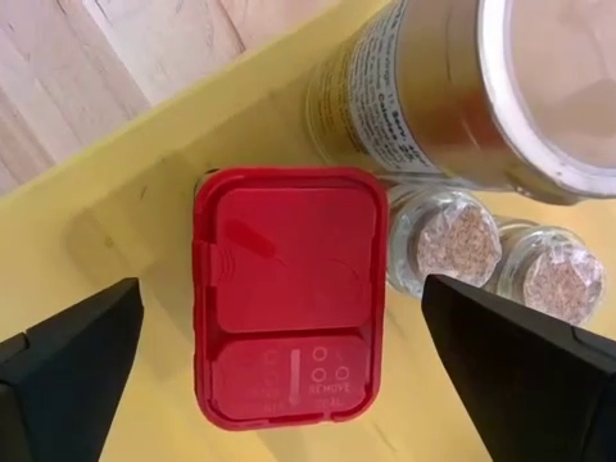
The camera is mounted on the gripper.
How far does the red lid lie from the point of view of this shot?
99mm
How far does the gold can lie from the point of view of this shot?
68mm
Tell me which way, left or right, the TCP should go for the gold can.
Right
